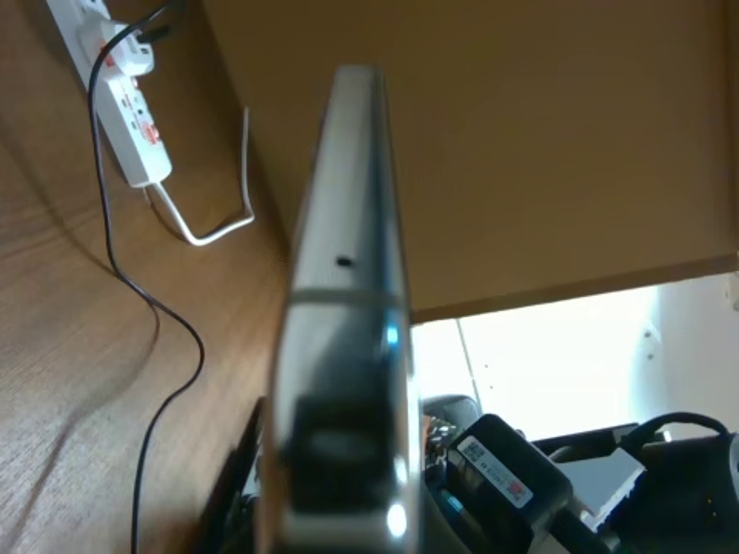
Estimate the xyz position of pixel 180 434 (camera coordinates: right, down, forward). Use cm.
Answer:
(-19.0, 15.9, 49.7)

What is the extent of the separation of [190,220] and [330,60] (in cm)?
40.1

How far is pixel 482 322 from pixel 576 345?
0.53m

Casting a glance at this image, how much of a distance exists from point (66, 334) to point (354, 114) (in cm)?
37.4

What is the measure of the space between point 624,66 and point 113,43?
2.427 feet

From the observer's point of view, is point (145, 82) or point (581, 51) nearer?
point (145, 82)

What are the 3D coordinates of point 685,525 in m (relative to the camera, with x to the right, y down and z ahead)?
(0.137, 0.108, 0.217)

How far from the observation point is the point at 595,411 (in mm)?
2857

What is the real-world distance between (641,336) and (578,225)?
210.4 centimetres

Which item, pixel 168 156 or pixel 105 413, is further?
pixel 168 156

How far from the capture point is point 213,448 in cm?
54.7

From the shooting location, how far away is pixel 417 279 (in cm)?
98.1

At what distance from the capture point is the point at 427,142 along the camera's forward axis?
873 mm

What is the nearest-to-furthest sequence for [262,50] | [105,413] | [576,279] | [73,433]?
[73,433] < [105,413] < [262,50] < [576,279]

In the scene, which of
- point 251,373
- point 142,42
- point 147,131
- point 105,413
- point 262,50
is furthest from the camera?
point 262,50

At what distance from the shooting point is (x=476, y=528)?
204mm

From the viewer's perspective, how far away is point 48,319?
37.3 cm

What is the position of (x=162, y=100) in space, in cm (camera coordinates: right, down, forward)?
(-26.0, -22.1, 61.9)

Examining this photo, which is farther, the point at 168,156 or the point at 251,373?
the point at 251,373

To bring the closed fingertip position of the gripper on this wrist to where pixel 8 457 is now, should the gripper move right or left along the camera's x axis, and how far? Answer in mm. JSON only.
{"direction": "left", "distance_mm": 231}

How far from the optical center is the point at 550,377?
2809mm

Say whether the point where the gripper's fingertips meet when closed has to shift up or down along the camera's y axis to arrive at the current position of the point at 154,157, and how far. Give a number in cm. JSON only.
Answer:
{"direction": "up", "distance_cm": 16.1}

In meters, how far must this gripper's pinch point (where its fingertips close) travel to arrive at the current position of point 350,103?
0.07

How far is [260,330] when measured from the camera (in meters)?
0.74

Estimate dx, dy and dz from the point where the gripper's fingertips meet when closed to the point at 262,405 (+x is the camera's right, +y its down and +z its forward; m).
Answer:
(-0.146, 0.144, 0.595)

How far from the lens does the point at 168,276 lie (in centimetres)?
54.2

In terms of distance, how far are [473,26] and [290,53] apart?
304 millimetres
